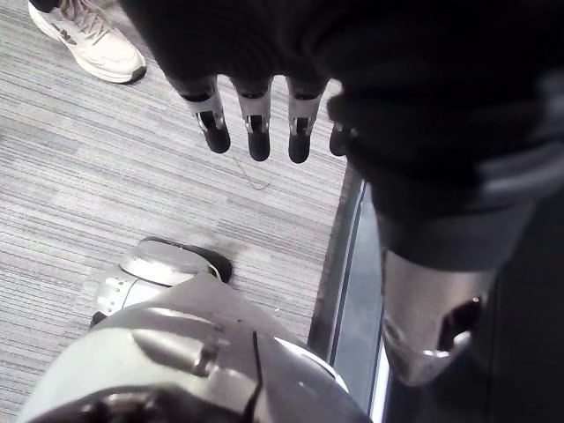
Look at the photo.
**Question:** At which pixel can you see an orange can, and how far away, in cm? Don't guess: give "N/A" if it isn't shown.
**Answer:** N/A

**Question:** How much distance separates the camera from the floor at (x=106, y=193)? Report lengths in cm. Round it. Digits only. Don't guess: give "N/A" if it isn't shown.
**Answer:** 53

